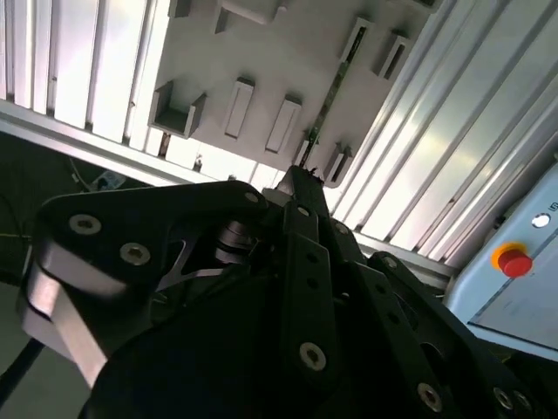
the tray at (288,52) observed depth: 30.9 cm
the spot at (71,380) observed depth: 141.6 cm
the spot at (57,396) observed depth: 135.2 cm
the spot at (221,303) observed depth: 7.5 cm
